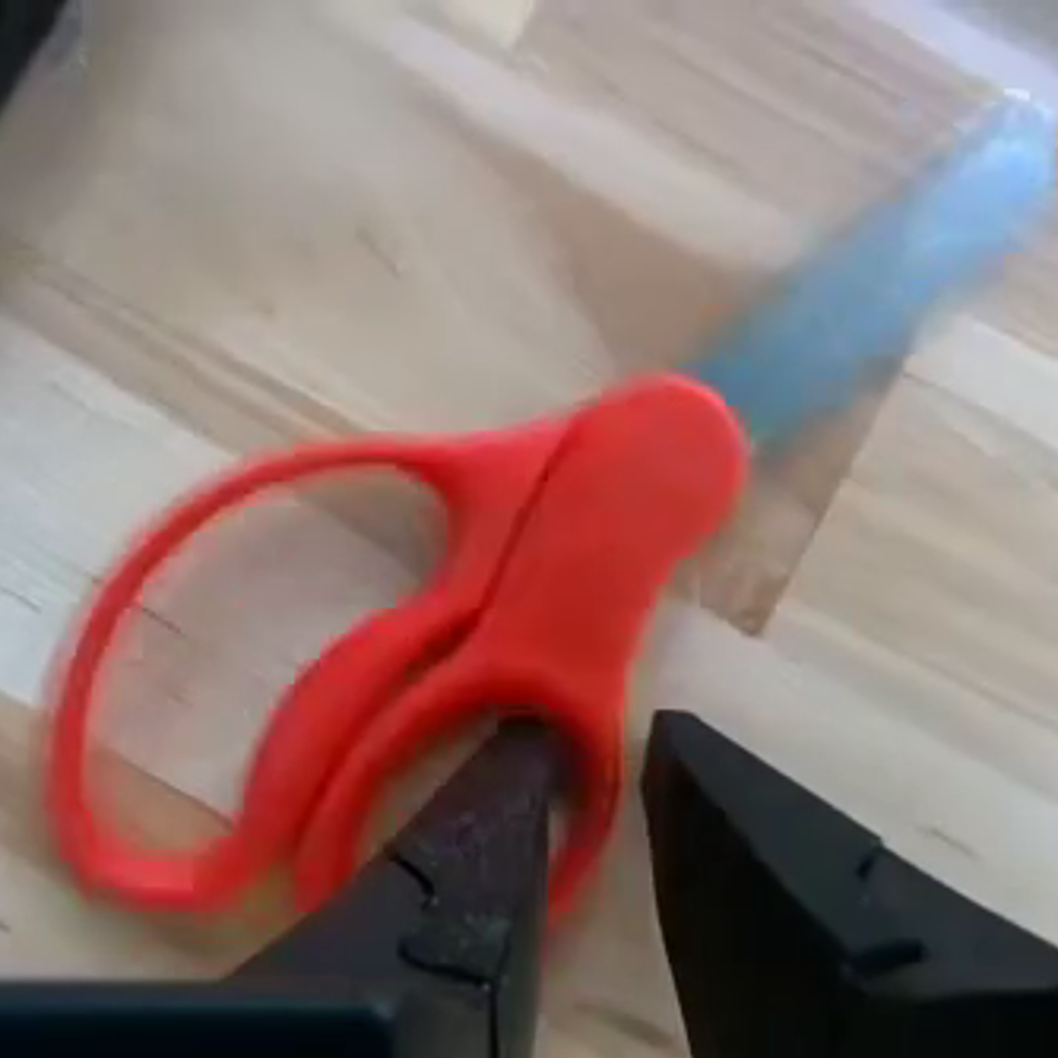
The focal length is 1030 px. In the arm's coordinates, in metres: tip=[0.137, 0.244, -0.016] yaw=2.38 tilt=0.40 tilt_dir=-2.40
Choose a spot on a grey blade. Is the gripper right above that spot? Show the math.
Grey blade: pixel (818, 343)
Going straight down, the gripper lands at: (601, 759)
Error right in the image ≈ 0.022 m
Error up in the image ≈ 0.043 m
Image right, in the arm's axes = (cos(yaw), sin(yaw)) = (cos(2.38), sin(2.38)) = (-0.724, 0.690)
Image up, in the arm's axes = (-sin(yaw), cos(yaw)) = (-0.690, -0.724)
Move = error right × image right + error up × image up = 0.022 × (-0.724, 0.690) + 0.043 × (-0.690, -0.724) = (-0.046, -0.016) m
Target = tip + move = (0.137, 0.244) + (-0.046, -0.016) = (0.091, 0.228) m
Length of the move = √((-0.046)² + (-0.016)²) = 0.049 m
Lined up (within 0.02 m)? 0.049 ≥ 0.02, so no
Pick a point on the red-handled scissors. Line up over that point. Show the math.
Red-handled scissors: pixel (593, 492)
Going straight down, the gripper lands at: (601, 759)
Error right in the image ≈ -0.001 m
Error up in the image ≈ 0.026 m
Image right, in the arm's axes = (cos(yaw), sin(yaw)) = (cos(2.38), sin(2.38)) = (-0.724, 0.690)
Image up, in the arm's axes = (-sin(yaw), cos(yaw)) = (-0.690, -0.724)
Move = error right × image right + error up × image up = -0.001 × (-0.724, 0.690) + 0.026 × (-0.690, -0.724) = (-0.017, -0.020) m
Target = tip + move = (0.137, 0.244) + (-0.017, -0.020) = (0.120, 0.224) m
Length of the move = √((-0.017)² + (-0.020)²) = 0.026 m
Lined up before moving (within 0.02 m)? 0.026 ≥ 0.02, so no
